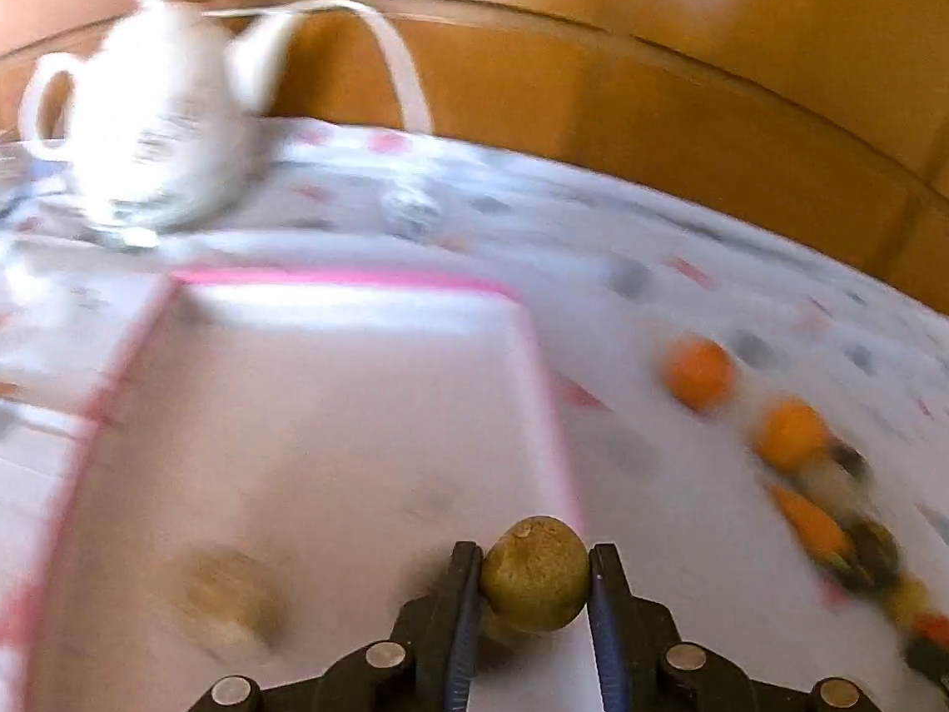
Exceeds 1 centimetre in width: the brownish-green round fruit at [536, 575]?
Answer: yes
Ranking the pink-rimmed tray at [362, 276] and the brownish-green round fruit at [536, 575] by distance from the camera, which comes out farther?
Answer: the pink-rimmed tray
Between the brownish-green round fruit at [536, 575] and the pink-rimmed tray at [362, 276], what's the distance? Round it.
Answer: 8 inches
